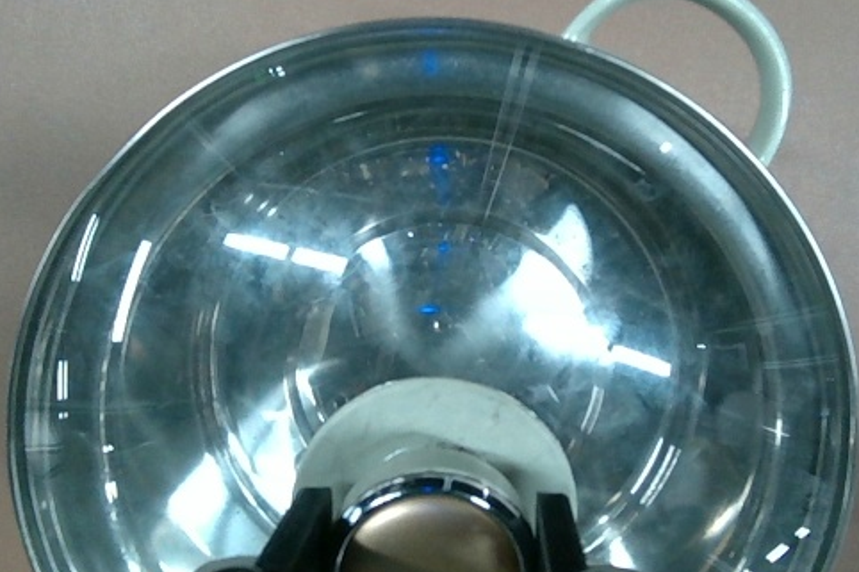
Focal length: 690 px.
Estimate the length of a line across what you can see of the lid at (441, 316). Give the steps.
True size ≈ 22.2 cm
Edges: (29, 304), (845, 329)
Size in the image = √((845 - 29)² + (329 - 304)²) = 816 px
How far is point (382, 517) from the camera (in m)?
0.139
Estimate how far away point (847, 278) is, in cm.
33.2
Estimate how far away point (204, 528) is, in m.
0.226
